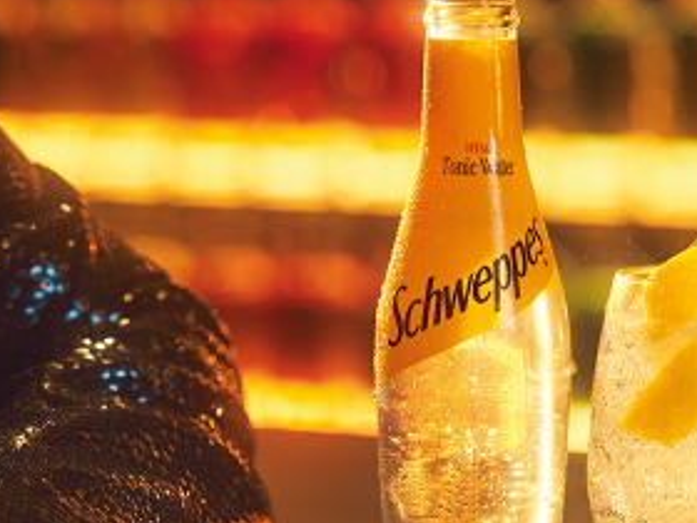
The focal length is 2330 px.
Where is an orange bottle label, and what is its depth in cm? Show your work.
Position in the image: (464, 212)
Edge pixels: (439, 352), (491, 41)
Size in pixels = √((491 - 439)² + (352 - 41)²) = 315 px
Actual size ≈ 9.3 cm
Distance from the camera = focal length · actual size / size in pixels = 2330 · 9.3 / 315 = 68.8 cm
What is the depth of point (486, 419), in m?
0.68
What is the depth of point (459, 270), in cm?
68.1
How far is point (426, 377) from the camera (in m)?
0.68
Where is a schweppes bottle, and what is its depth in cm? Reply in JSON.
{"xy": [471, 337], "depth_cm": 67.9}
